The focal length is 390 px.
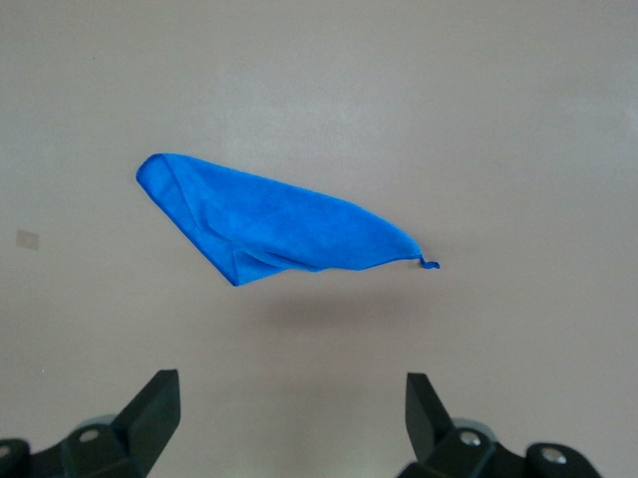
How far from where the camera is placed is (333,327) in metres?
0.560

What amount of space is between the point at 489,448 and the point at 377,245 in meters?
0.440

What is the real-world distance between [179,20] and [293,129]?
20.0cm

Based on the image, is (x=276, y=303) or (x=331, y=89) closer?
(x=331, y=89)

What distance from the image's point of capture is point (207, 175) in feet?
1.711

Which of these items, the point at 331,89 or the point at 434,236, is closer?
the point at 331,89

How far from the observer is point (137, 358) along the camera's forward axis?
0.559m

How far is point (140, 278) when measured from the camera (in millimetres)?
542

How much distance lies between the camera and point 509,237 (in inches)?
21.44

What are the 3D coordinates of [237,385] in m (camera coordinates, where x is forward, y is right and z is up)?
(0.569, -0.124, -0.216)

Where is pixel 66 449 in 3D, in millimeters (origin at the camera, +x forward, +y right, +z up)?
(100, -67, -55)

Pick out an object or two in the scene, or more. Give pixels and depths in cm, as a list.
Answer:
- towel (289, 227): 52.9 cm

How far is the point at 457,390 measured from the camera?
0.576 meters

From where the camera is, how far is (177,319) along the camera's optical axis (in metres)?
0.552

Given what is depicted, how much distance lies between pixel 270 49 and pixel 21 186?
385mm

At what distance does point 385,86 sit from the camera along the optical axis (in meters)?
0.510

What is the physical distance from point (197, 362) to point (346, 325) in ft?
0.736

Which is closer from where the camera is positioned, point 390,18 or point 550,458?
point 550,458
